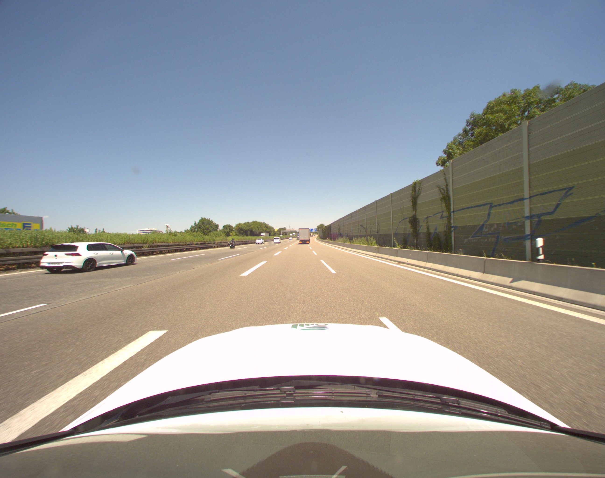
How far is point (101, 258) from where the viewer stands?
11.9m

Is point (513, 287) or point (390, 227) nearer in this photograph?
point (513, 287)

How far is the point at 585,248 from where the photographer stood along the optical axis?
6.64 metres

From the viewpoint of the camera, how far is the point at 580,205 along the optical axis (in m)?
6.73

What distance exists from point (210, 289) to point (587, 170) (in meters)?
11.7

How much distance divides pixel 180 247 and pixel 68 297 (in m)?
22.6

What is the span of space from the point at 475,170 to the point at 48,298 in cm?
1615

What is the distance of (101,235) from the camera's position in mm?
18157

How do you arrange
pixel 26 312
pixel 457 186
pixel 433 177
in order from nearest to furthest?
pixel 26 312, pixel 457 186, pixel 433 177

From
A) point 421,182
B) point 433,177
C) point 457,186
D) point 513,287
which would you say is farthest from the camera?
point 421,182

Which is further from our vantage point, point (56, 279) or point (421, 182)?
point (421, 182)

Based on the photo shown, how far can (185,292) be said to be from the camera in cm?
667

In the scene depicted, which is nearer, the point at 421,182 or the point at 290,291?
the point at 290,291

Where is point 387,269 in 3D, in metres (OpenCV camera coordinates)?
(3.86, 1.51, 10.78)

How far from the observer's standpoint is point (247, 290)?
670 cm

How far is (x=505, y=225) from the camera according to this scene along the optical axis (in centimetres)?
917

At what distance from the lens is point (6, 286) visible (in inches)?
307

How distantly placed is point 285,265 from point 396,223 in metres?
11.3

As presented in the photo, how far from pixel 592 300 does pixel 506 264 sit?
2.29 m

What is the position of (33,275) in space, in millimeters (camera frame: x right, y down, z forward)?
(-10602, 1451, 8774)

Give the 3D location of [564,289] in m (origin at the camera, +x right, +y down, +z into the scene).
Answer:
(6.20, 1.23, 5.45)

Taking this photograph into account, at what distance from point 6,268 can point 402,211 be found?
69.2 feet

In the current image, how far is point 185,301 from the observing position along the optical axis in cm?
571
